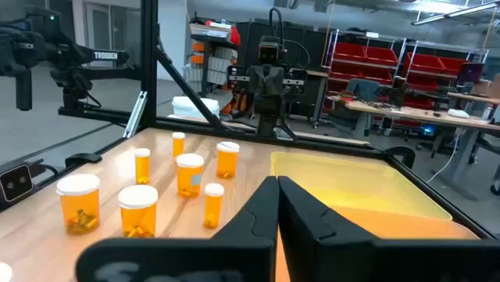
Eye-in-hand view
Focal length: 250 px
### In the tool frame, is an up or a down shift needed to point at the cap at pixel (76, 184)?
down

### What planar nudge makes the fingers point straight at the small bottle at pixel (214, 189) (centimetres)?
left 6.3, down 13.1

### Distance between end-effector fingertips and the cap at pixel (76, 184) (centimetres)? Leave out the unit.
31.0

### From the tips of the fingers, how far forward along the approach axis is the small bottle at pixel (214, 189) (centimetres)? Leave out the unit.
21.5

